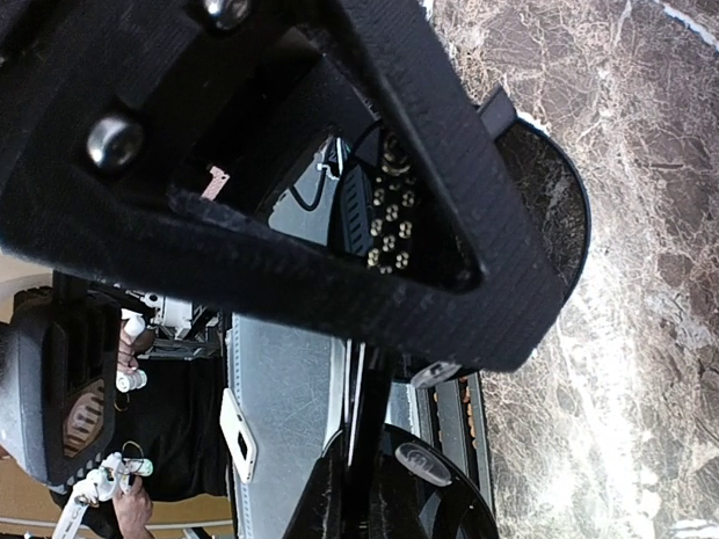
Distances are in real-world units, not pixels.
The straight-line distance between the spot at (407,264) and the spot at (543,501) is 190 mm.
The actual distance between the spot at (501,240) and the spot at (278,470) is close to 481 mm.
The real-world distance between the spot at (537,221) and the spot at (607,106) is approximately 78 mm.
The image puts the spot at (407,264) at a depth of 70 mm.
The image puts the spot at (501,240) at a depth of 55 mm.
